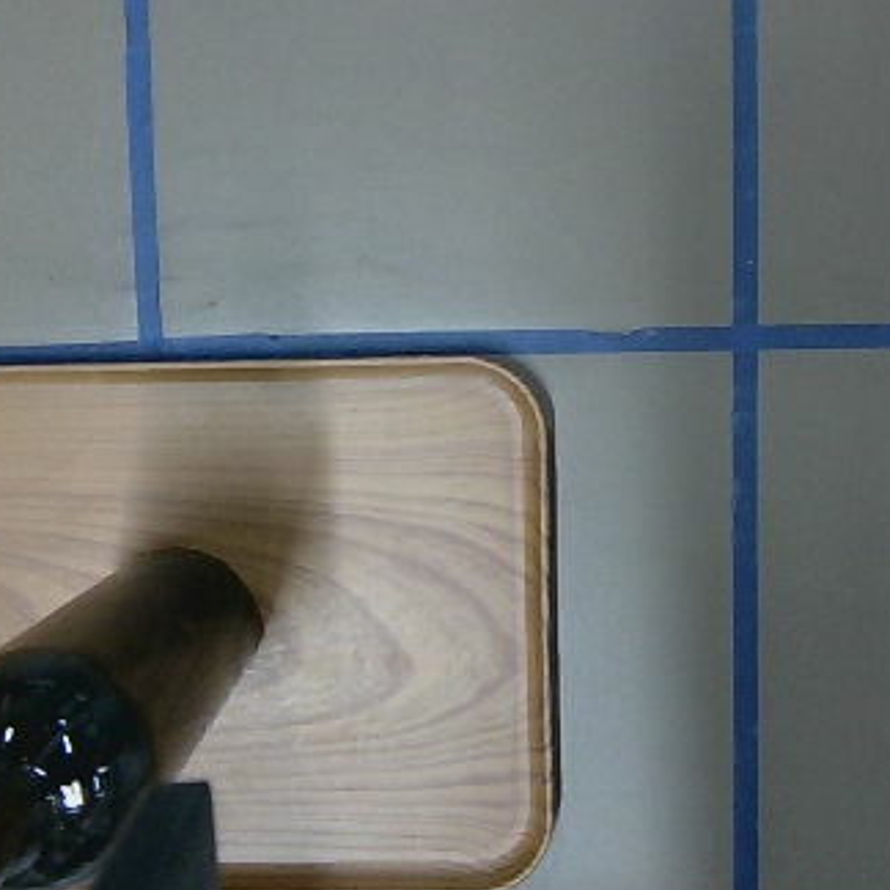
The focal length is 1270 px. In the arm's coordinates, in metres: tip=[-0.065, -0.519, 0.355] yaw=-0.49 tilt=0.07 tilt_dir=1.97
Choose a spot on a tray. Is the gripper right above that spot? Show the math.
Tray: pixel (374, 756)
Where the gripper would land: (573, 434)
Offset right in the picture ≈ -0.084 m
Offset up in the picture ≈ -0.136 m
Picture right, in the arm's axes = (cos(yaw), sin(yaw)) = (cos(-0.49), sin(-0.49)) = (0.882, -0.471)
Picture up, in the arm's axes = (-sin(yaw), cos(yaw)) = (0.471, 0.882)
Move = offset right × picture right + offset up × picture up = -0.084 × (0.882, -0.471) + (-0.136) × (0.471, 0.882) = (-0.138, -0.080) m
Target = tip + move = (-0.065, -0.519) + (-0.138, -0.080) = (-0.203, -0.599) m
Distance to move = √((-0.138)² + (-0.080)²) = 0.160 m
Lined up (within 0.02 m)? 0.160 ≥ 0.02, so no
